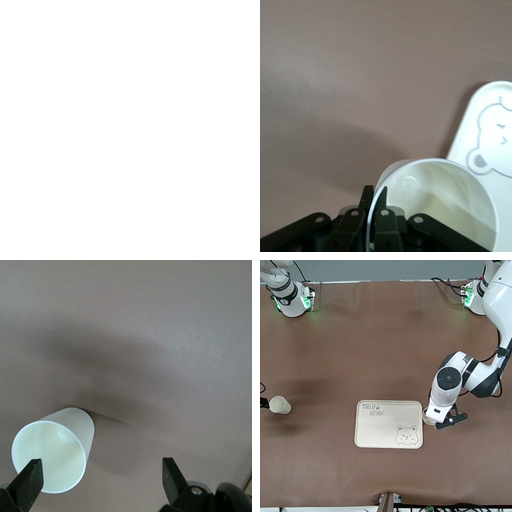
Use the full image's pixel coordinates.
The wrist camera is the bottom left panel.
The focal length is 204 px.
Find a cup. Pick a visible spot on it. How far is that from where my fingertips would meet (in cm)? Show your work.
Where the fingertips would meet: at (102, 460), depth ≈ 16.4 cm
Cup: at (54, 454), depth ≈ 24.3 cm
Ahead = object depth − fingertip depth = 24.3 − 16.4 = 7.9 cm
Right of the fingertips ≈ -6.2 cm
Down from the fingertips ≈ 2.2 cm
Distance = √(ahead² + right² + down²) = √(7.9² + (-6.2)² + 2.2²) = 10.3 cm
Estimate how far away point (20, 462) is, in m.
0.20
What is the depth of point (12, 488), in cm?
11.3
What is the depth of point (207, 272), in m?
0.22
